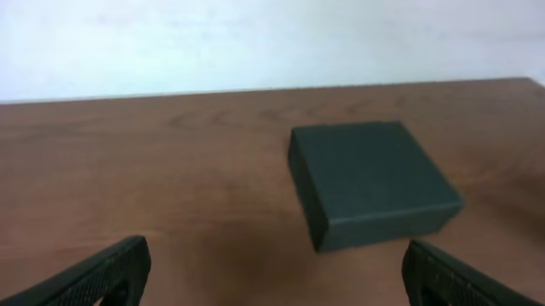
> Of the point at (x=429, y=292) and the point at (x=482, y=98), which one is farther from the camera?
the point at (x=482, y=98)
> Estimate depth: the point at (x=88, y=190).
16.6 in
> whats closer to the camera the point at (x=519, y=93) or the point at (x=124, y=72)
the point at (x=124, y=72)
